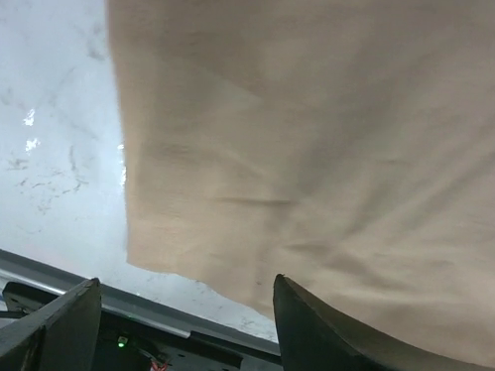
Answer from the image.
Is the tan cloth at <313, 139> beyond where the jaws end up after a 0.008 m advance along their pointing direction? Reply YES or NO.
YES

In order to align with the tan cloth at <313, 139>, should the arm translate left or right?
right

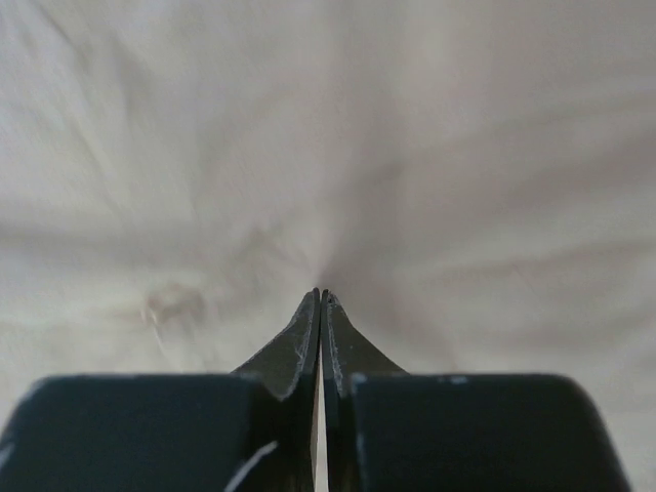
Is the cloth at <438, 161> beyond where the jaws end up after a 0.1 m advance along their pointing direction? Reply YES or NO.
NO

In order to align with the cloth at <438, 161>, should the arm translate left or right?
right

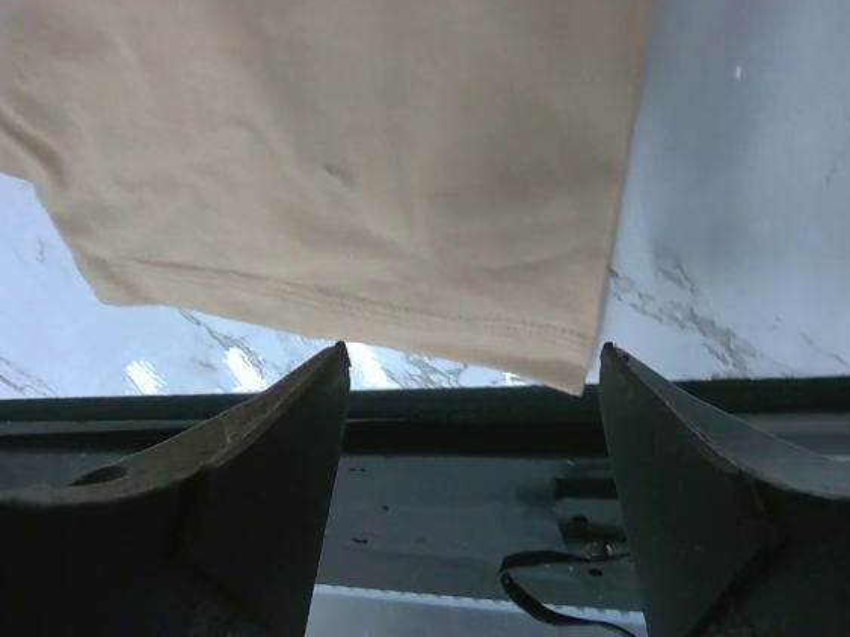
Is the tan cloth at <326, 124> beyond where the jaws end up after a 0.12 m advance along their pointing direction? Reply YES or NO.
NO

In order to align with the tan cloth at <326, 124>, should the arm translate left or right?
left

